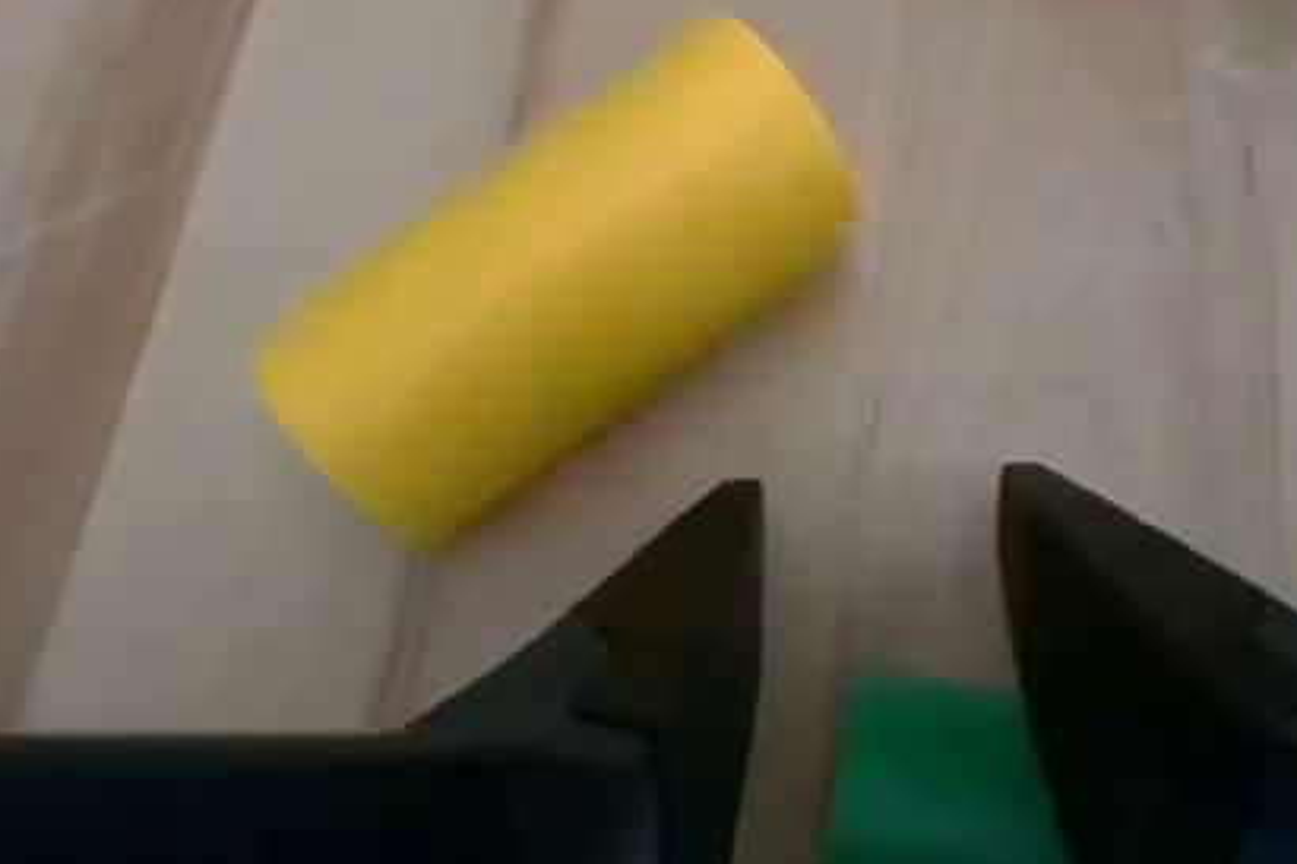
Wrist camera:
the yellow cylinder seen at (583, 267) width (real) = 2.4 cm
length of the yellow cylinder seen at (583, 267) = 5.3 cm
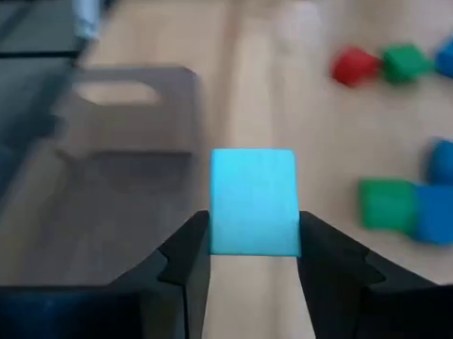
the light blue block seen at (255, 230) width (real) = 2.8 cm
